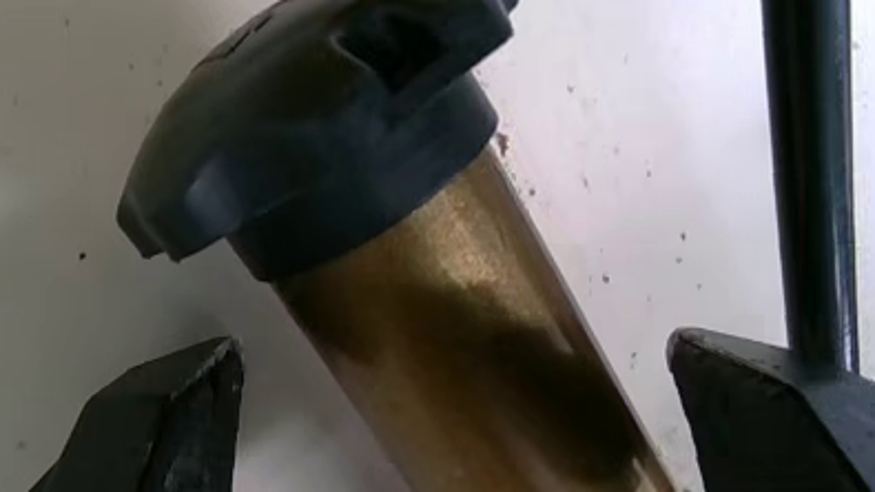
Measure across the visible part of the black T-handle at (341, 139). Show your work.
Physical span ≈ 2.3 cm
Edge pixels: (253, 21), (400, 218)
Apparent span = √((400 − 253)² + (218 − 21)²) = 246 px
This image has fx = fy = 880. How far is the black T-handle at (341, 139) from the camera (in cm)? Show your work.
Distance = focal length × physical span ÷ apparent span = 880 × 2.3 ÷ 246 = 8.2 cm
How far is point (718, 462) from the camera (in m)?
0.092
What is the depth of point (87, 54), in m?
0.101
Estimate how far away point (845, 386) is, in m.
0.076
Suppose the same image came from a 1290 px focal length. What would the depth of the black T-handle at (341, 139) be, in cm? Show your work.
Distance = focal length × physical span ÷ apparent span = 1290 × 2.3 ÷ 246 = 12.1 cm
